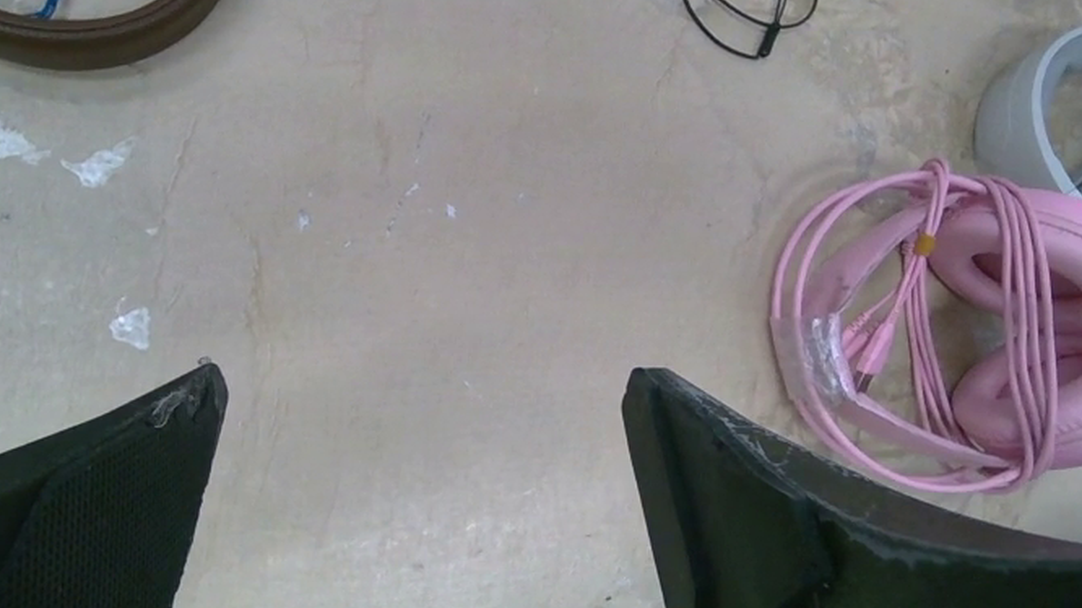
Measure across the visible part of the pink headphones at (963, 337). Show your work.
True size ≈ 17.9 cm
Opposite edges: (963, 176), (963, 490)
Apparent size = 490 - 176 = 314 px
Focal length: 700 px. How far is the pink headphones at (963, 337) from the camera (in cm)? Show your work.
Depth = focal length × true size / apparent size = 700 × 17.9 / 314 = 39.9 cm
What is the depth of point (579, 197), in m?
0.37
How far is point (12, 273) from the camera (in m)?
0.28
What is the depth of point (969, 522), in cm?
7.4
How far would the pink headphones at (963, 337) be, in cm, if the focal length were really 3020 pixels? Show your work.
Depth = focal length × true size / apparent size = 3020 × 17.9 / 314 = 172.2 cm
